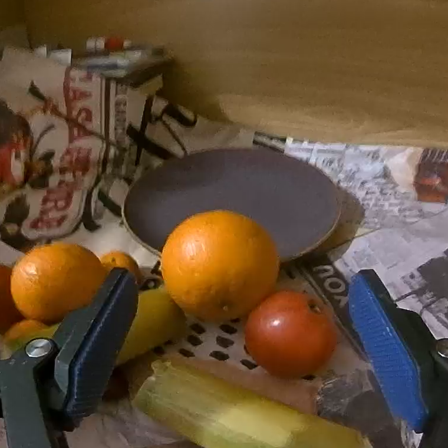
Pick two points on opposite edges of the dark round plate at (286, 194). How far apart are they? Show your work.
Physical size ≈ 19.2 cm
Opposite edges: (127, 195), (340, 208)
Size in pixels = √((340 - 127)² + (208 - 195)²) = 213 px
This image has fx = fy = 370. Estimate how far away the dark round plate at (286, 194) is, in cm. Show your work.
Depth = focal length · physical size / size in pixels = 370 · 19.2 / 213 = 33.4 cm
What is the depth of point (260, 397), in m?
0.15
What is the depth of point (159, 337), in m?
0.19
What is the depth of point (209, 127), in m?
0.43
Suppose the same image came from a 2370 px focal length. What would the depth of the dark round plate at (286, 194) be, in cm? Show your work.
Depth = focal length · physical size / size in pixels = 2370 · 19.2 / 213 = 213.6 cm
